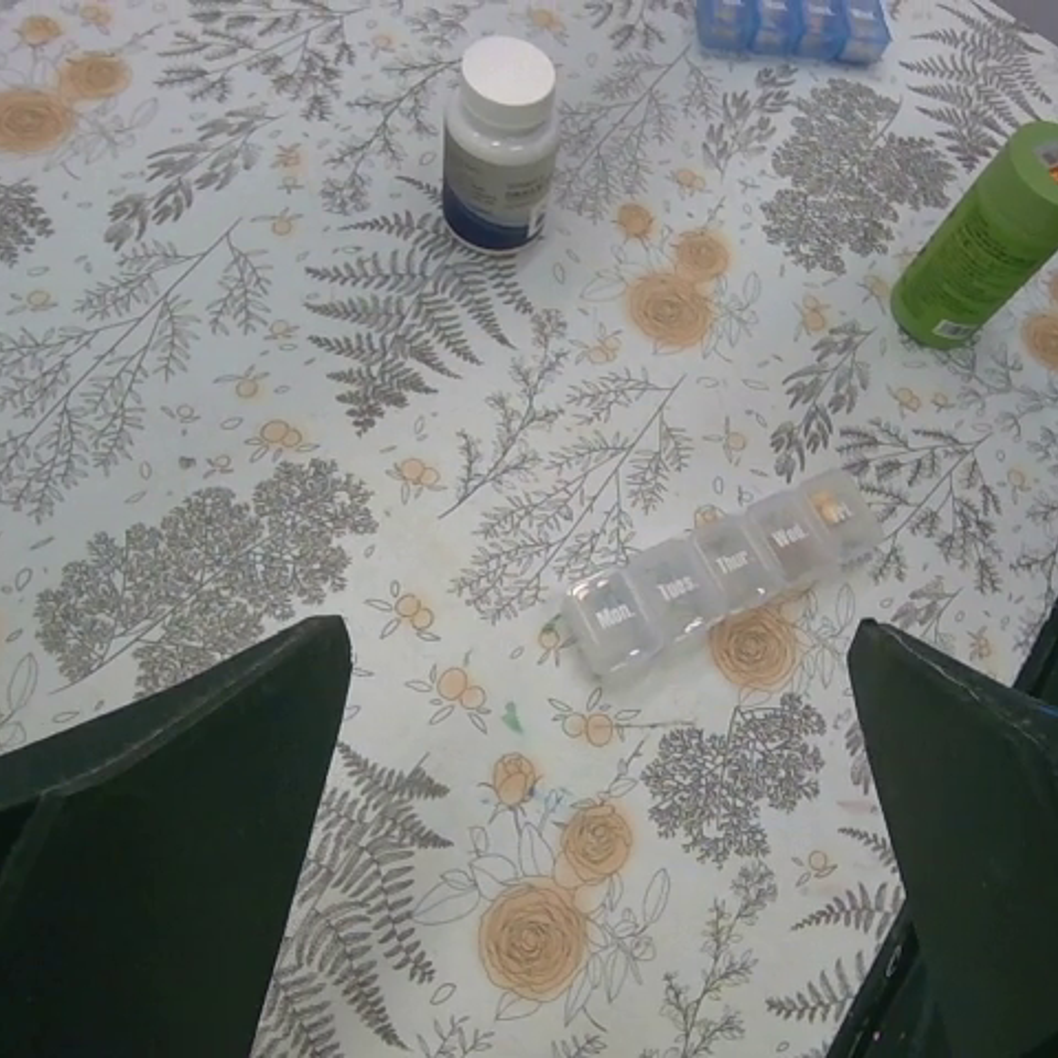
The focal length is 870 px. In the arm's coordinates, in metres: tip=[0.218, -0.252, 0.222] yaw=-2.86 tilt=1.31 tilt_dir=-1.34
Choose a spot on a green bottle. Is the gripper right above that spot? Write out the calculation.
Green bottle: at (997, 232)
Going straight down, the gripper lands at: (494, 800)
Error right in the picture ~ 0.199 m
Error up in the picture ~ 0.238 m
Picture right, in the arm's axes = (cos(yaw), sin(yaw)) = (cos(-2.86), sin(-2.86)) = (-0.961, -0.278)
Picture up, in the arm's axes = (-sin(yaw), cos(yaw)) = (0.278, -0.961)
Move = error right * picture right + error up * picture up = 0.199 * (-0.961, -0.278) + 0.238 * (0.278, -0.961) = (-0.125, -0.284) m
Goal = tip + move = (0.218, -0.252) + (-0.125, -0.284) = (0.093, -0.536) m
Distance to move = sqrt((-0.125)**2 + (-0.284)**2) = 0.310 m
Lined up (within 0.02 m)? 0.310 >= 0.02, so no
